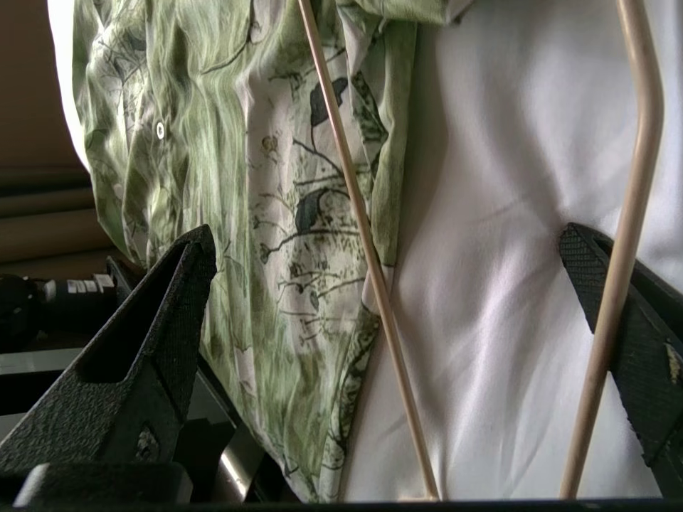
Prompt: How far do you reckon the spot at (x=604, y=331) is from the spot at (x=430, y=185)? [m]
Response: 0.070

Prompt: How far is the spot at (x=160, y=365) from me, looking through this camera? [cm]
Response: 8.3

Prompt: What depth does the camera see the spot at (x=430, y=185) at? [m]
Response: 0.143

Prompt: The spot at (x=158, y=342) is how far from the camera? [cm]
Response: 8.3

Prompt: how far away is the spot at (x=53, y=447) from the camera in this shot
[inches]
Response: 2.5

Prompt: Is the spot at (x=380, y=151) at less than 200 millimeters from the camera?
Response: yep

